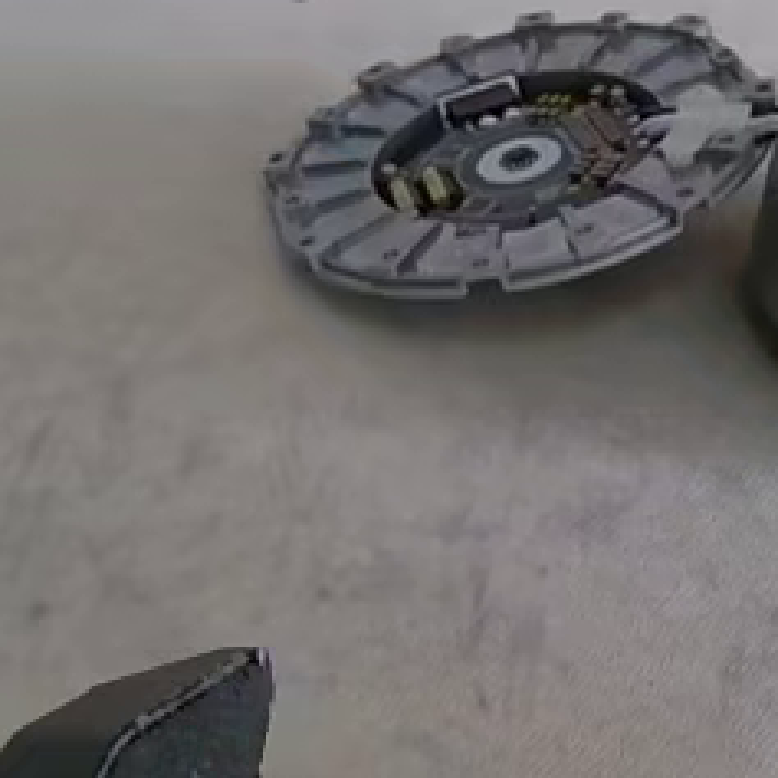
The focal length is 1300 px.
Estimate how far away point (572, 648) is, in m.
0.166
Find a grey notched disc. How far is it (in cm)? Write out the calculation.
Pixel: (517, 159)
Edge pixels: (278, 226), (770, 83)
Size in the image = sqrt((770 - 278)^2 + (226 - 83)^2) = 512 px
Real size ≈ 9.0 cm
Depth = focal length * real size / size in the image = 1300 * 9.0 / 512 = 22.9 cm
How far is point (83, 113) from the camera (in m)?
0.256
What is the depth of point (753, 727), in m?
0.159
